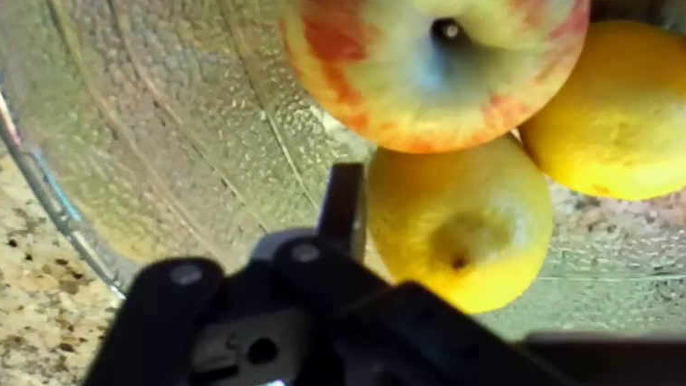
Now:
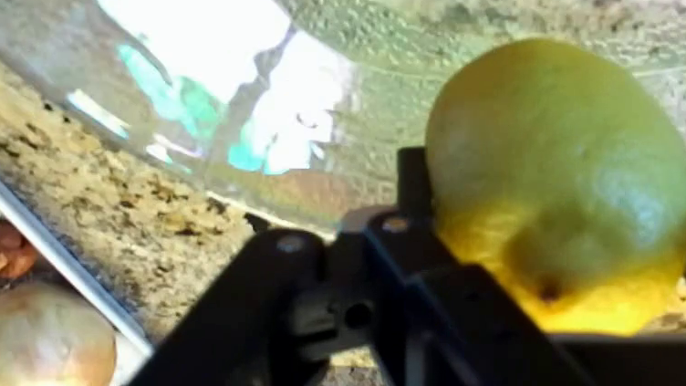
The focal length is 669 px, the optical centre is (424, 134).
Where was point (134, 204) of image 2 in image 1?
[75, 348]
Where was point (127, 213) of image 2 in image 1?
[64, 356]
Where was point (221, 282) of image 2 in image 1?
on the gripper
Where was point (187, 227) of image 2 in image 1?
hidden
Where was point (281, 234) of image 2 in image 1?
on the gripper
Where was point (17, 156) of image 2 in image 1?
out of view
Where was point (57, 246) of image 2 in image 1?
out of view
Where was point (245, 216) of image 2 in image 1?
hidden
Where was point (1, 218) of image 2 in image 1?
out of view
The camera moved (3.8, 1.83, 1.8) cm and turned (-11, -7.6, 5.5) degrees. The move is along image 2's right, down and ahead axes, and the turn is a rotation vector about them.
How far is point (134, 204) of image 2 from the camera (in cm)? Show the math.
Match in image 1: (75, 348)
Lens distortion: small
Corrected for the turn = (75, 348) rotated by (11, 7.6, -5.5) degrees = (207, 230)
Parallax in x = 207 - 134 = 73 px
Pixels from centre = 207 - 424 = -217 px
Depth = (focal length * move right - pixels from centre * move ahead) / parallax = (669 * 3.8 - (-217) * 1.8) / 73 = (2542.2 - (-390.6)) / 73 = 2932.8 / 73 = 40.2 cm
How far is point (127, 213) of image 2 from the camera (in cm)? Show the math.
Match in image 1: (64, 356)
Lens distortion: small
Corrected for the turn = (64, 356) rotated by (11, 7.6, -5.5) degrees = (199, 238)
Parallax in x = 199 - 127 = 72 px
Pixels from centre = 199 - 424 = -225 px
Depth = (focal length * move right - pixels from centre * move ahead) / parallax = (669 * 3.8 - (-225) * 1.8) / 72 = (2542.2 - (-405)) / 72 = 2947.2 / 72 = 40.9 cm
